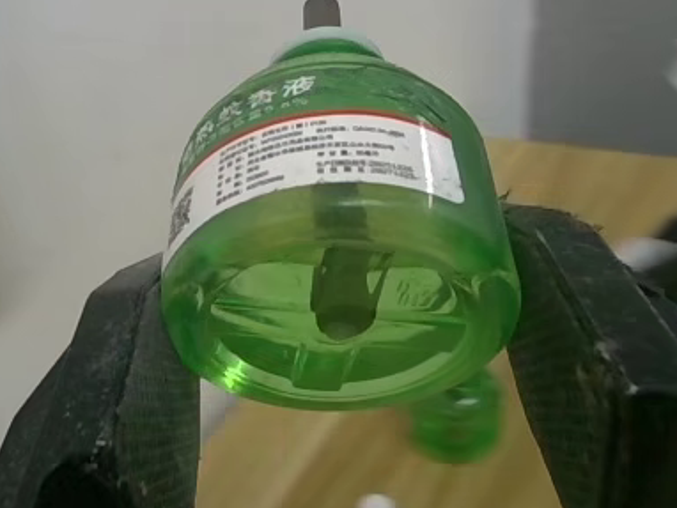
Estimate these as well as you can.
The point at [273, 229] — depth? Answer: approximately 0.076 m
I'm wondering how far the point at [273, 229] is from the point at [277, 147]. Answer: approximately 0.010 m
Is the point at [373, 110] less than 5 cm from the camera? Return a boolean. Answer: false
